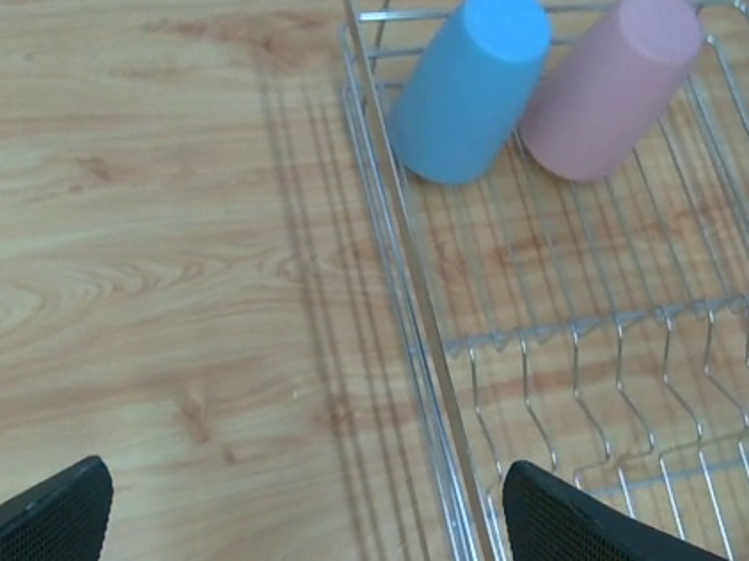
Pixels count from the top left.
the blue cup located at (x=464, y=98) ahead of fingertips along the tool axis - 29.7 cm
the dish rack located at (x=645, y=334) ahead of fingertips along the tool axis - 25.9 cm
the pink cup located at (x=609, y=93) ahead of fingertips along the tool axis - 31.3 cm
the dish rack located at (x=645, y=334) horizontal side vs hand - Right
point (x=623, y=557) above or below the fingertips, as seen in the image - Below
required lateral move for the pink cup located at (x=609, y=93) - Right
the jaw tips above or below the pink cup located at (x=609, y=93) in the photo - Below
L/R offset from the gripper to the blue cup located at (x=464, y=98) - Right: 8.7 cm
